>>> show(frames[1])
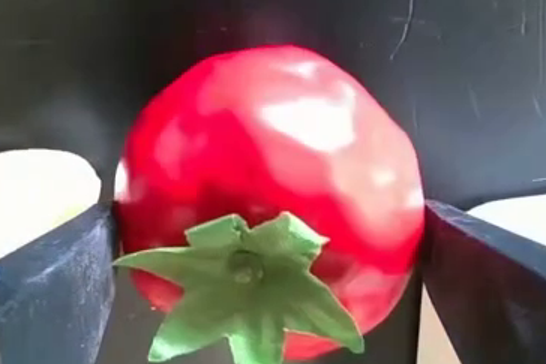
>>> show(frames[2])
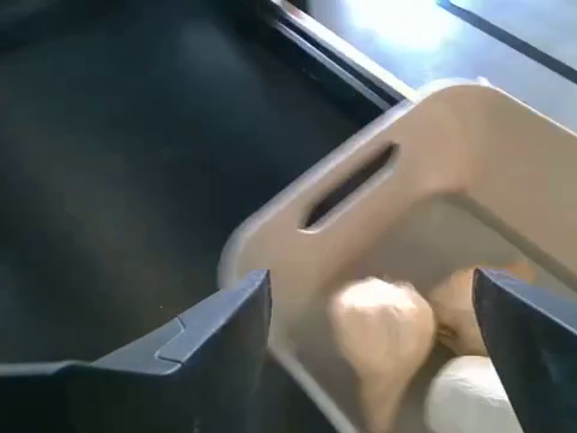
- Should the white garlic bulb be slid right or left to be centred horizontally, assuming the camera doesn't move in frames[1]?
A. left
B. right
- B
